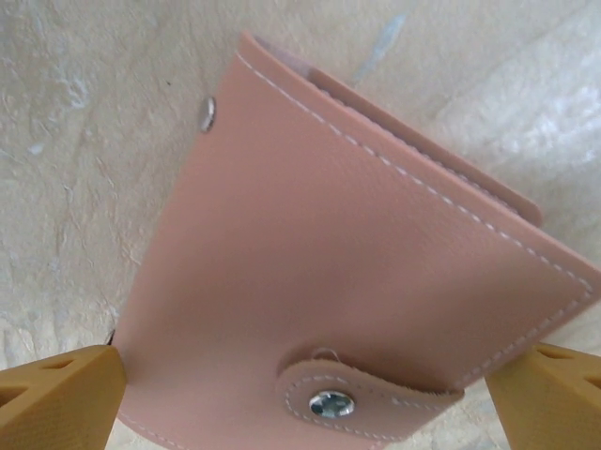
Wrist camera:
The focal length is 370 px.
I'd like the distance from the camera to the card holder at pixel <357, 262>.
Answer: 6.7 cm
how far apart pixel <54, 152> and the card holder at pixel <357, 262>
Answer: 8.1 cm
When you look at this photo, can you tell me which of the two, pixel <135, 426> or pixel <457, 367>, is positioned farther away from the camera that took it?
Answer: pixel <135, 426>
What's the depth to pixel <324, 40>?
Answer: 7.1 cm
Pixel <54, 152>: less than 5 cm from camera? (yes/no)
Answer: no
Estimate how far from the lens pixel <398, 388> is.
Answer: 7.4 cm
